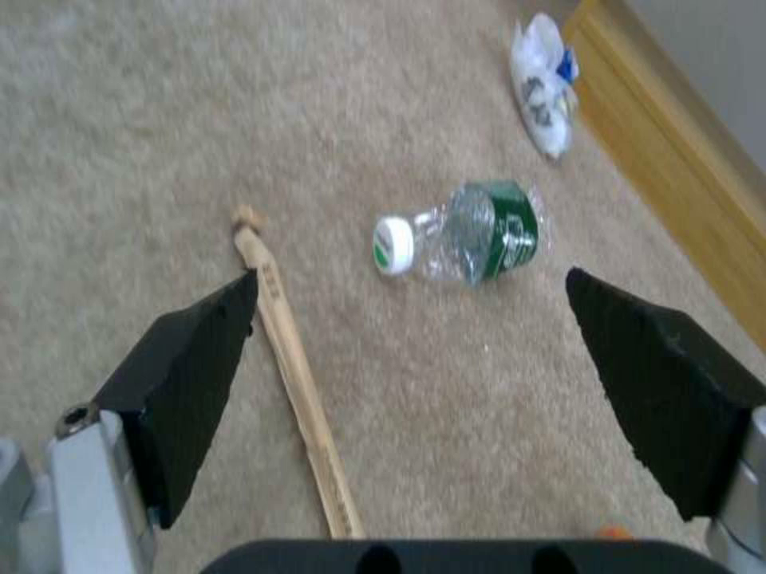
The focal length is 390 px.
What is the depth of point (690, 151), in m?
0.604
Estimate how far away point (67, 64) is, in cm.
23.2
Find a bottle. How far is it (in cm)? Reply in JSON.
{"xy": [463, 234], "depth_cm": 32.6}
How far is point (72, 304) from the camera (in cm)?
19.1
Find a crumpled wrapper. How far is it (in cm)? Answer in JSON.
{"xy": [545, 83], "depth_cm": 50.1}
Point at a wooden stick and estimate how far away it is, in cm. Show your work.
Location: (299, 383)
Edges: (281, 377), (309, 368)
Apparent size = sqrt((309 - 281)**2 + (377 - 368)**2) = 29 px
True size ~ 1.8 cm
Distance = focal length * true size / apparent size = 390 * 1.8 / 29 = 24.2 cm
